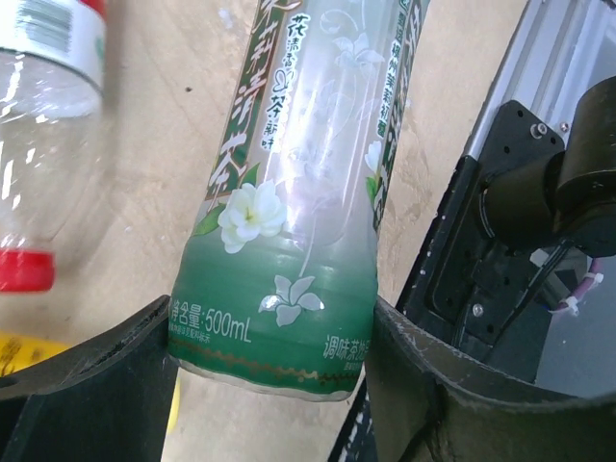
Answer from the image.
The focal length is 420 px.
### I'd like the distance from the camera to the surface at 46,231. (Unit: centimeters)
approx. 19.8 cm

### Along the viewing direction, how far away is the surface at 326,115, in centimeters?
approx. 11.2 cm

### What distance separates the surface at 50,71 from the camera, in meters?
approx. 0.182 m

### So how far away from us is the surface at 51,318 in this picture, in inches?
approx. 8.4 in

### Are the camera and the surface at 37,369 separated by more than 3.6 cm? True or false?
true

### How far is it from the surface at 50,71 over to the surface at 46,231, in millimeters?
approx. 75 mm

